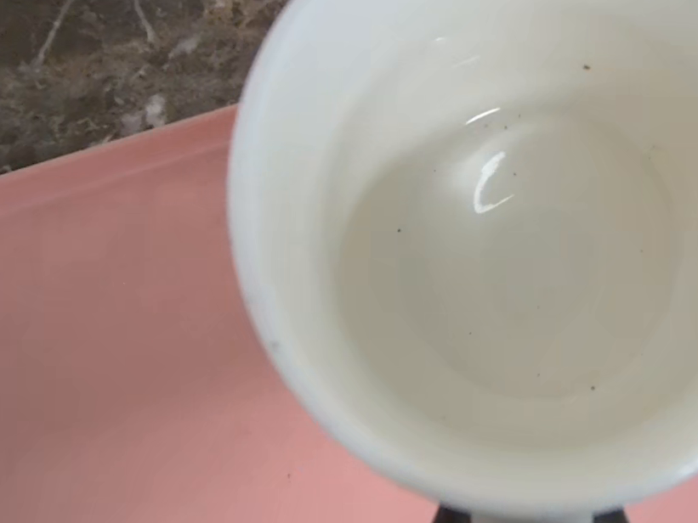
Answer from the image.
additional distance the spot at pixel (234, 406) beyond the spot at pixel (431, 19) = 13 cm.
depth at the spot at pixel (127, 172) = 25 cm.
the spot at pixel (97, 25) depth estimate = 27 cm.
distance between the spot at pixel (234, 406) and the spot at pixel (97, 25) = 16 cm.
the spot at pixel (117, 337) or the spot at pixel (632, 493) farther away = The spot at pixel (117, 337).
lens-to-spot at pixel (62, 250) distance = 24 cm.
